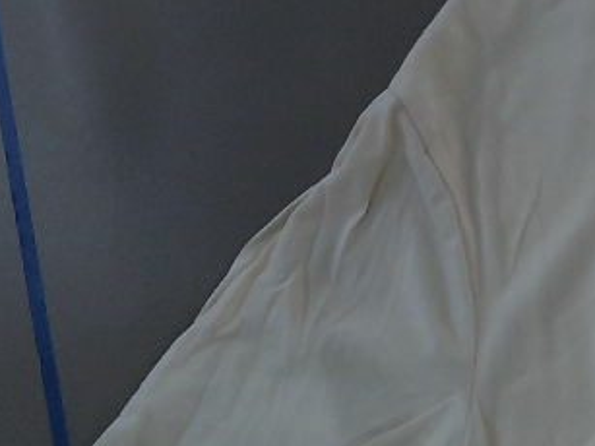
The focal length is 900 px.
camera depth of the spot at pixel (373, 136)	372 millimetres
depth at the spot at pixel (28, 159)	466 millimetres
less depth (the spot at pixel (24, 291) vs the spot at pixel (316, 210))	the spot at pixel (316, 210)
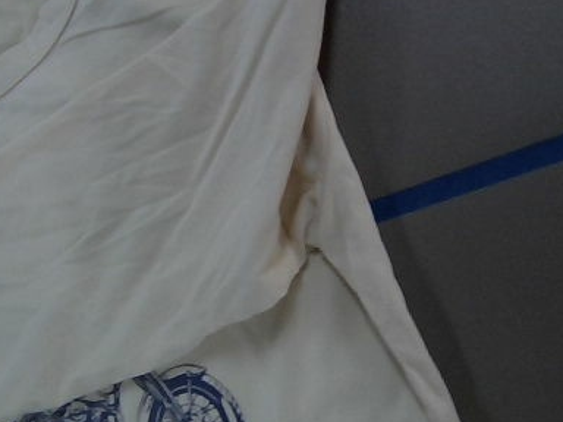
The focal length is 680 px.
camera depth of the spot at pixel (113, 219)	325 millimetres
depth at the spot at pixel (427, 12)	286 millimetres
less depth (the spot at pixel (443, 328) vs the spot at pixel (2, 403))	the spot at pixel (443, 328)
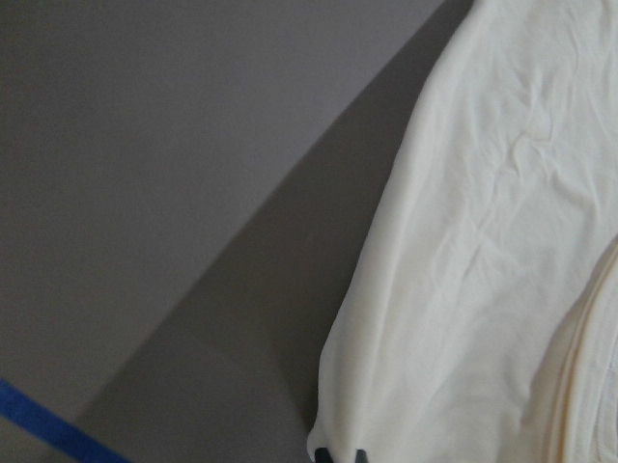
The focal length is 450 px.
camera depth of the spot at pixel (196, 255)	199 millimetres
depth at the spot at pixel (351, 143)	233 millimetres
less depth (the spot at pixel (78, 243) vs the spot at pixel (321, 320))	the spot at pixel (78, 243)
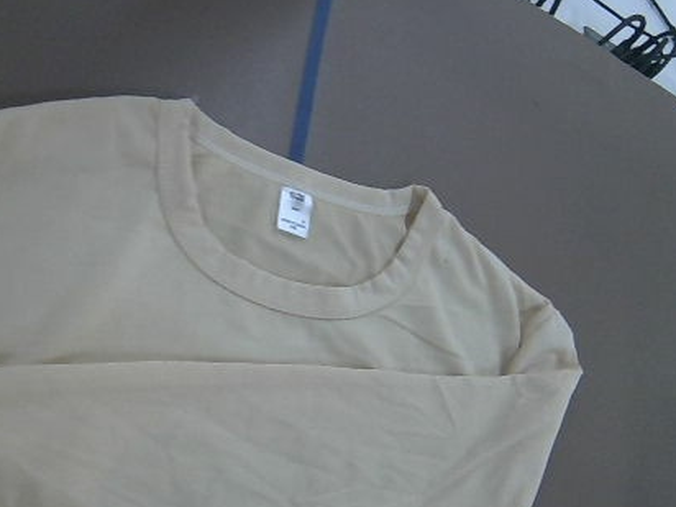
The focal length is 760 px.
camera depth of the spot at pixel (601, 299)	567 millimetres
depth at the spot at pixel (497, 488)	455 millimetres
less depth (the spot at pixel (127, 294) vs the spot at pixel (614, 81))	the spot at pixel (127, 294)
